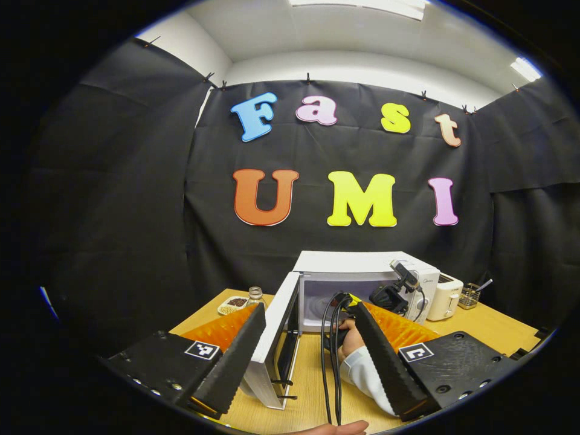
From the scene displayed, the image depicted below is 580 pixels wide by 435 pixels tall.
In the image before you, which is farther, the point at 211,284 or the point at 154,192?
the point at 211,284

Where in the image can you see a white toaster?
[444, 297]

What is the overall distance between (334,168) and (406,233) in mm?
498

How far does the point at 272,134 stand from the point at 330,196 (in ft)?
1.534

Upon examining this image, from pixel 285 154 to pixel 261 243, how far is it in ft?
1.594

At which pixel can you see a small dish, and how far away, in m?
(231, 304), 0.634 m

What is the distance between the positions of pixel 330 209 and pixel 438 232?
57.9cm

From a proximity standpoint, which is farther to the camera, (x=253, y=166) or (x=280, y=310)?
(x=253, y=166)

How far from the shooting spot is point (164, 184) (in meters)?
0.723

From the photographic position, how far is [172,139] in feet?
2.364

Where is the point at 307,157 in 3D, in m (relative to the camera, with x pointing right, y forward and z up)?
(0.077, 0.890, 0.326)

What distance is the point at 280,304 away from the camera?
288 mm

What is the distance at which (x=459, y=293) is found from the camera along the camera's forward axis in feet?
1.308

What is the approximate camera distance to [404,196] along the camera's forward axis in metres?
0.805

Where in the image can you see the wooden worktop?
(495, 327)

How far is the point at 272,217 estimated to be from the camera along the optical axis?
0.866 m

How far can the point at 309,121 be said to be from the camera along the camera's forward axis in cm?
89.6

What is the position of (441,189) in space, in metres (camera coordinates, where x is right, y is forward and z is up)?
(0.766, 0.758, 0.171)

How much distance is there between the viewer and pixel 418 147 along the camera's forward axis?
79.6cm

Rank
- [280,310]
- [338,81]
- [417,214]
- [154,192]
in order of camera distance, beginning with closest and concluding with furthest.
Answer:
1. [280,310]
2. [154,192]
3. [417,214]
4. [338,81]
